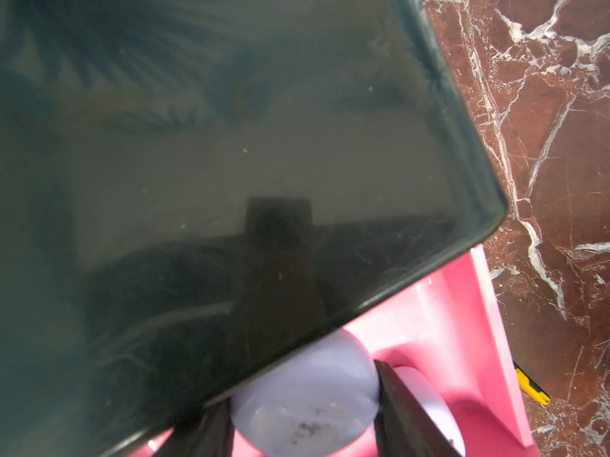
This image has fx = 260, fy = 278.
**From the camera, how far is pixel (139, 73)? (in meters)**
Pixel (139, 73) sits about 0.066 m away.

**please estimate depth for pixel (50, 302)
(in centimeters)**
That's 7.0 cm.

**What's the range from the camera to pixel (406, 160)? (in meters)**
0.074 m, roughly.

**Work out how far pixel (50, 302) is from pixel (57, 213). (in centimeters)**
About 2.5 cm, straight-line.

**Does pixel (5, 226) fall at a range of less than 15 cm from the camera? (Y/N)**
Y.

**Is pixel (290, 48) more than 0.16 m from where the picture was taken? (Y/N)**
N.

